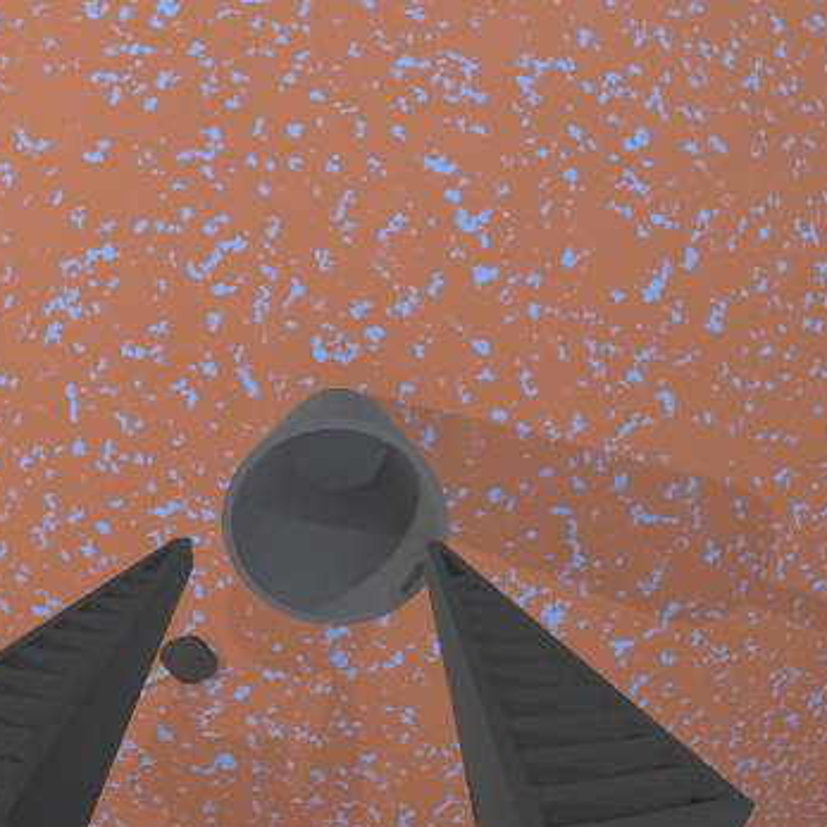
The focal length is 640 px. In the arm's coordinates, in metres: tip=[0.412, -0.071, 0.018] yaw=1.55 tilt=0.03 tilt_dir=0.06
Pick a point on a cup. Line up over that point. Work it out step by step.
Cup: at (334, 513)
Where the gripper would land: (322, 437)
Gap right in the picture ≈ 0.007 m
Gap up in the picture ≈ -0.027 m
Picture right, in the arm's axes = (cos(yaw), sin(yaw)) = (cos(1.55), sin(1.55)) = (0.021, 1.000)
Picture up, in the arm's axes = (-sin(yaw), cos(yaw)) = (-1.000, 0.021)
Move = gap right · picture right + gap up · picture up = 0.007 · (0.021, 1.000) + (-0.027) · (-1.000, 0.021) = (0.027, 0.006) m
Goal = tip + move = (0.412, -0.071) + (0.027, 0.006) = (0.439, -0.065) m
Length of the move = √(0.027² + 0.006²) = 0.028 m
Lined up before the move (within 0.02 m)? 0.028 ≥ 0.02, so no
